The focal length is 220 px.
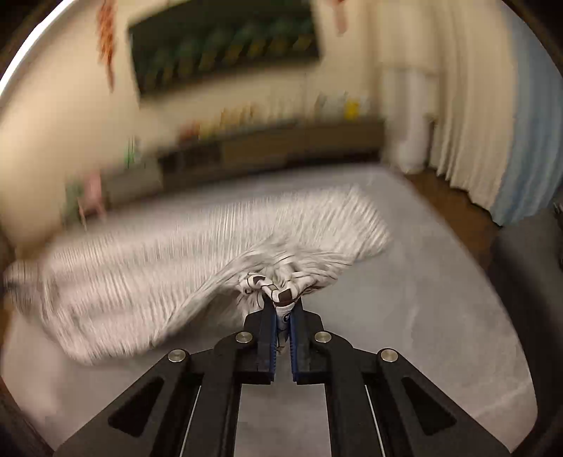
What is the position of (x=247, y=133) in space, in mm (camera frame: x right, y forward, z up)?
(-238, 1484, 795)

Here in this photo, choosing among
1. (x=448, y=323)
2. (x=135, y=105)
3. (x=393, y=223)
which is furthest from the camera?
(x=135, y=105)

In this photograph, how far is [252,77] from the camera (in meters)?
1.490

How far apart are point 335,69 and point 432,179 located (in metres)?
1.269

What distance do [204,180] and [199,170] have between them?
0.105m

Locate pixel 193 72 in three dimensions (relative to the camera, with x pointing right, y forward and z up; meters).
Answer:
(-0.725, 1.344, 1.421)

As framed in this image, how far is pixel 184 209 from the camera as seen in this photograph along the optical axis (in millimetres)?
455

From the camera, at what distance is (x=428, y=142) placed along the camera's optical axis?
4.668ft

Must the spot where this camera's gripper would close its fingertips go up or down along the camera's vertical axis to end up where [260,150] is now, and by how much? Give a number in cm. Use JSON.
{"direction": "up", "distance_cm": 72.5}

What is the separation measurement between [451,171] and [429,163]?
0.934 feet

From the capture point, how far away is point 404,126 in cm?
137.5

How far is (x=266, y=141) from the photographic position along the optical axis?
1.534 meters

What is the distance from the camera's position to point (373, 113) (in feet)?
4.940

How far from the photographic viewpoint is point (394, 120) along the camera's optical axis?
1.412 m

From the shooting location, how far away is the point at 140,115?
1.547 meters

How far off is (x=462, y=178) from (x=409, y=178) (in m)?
0.479

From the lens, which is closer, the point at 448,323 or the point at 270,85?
the point at 448,323

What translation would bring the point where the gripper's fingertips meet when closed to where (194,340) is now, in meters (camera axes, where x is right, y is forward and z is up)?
(-0.106, 0.108, -0.088)

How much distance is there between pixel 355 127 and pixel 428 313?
164.3 cm

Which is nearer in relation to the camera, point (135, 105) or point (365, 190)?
point (365, 190)

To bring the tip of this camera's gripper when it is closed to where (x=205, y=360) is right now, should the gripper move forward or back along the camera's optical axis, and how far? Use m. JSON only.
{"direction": "back", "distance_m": 0.055}

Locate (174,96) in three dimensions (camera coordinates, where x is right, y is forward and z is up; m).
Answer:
(-0.945, 1.503, 1.296)

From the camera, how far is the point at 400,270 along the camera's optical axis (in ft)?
0.845

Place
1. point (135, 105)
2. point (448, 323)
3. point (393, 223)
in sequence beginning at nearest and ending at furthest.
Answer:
1. point (448, 323)
2. point (393, 223)
3. point (135, 105)

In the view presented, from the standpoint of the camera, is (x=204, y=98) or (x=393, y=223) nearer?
(x=393, y=223)

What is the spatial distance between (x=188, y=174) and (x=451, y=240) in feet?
6.035

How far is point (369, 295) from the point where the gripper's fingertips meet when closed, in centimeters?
15.5
